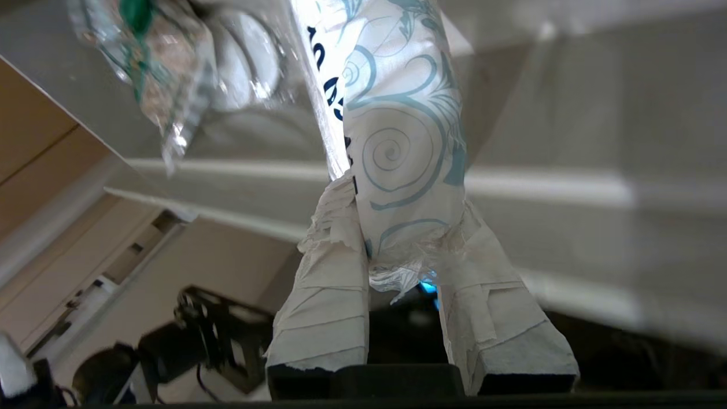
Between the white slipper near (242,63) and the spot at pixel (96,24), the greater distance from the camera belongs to the spot at pixel (96,24).
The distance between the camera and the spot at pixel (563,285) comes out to 16.5 cm.
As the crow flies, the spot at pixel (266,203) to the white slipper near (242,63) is 22.6 cm.
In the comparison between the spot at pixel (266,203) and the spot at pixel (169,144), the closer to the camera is the spot at pixel (266,203).
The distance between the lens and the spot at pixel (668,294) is 14.3 cm.
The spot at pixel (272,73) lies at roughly 45.8 cm from the camera.
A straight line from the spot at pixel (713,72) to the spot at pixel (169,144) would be 57.2 cm long.
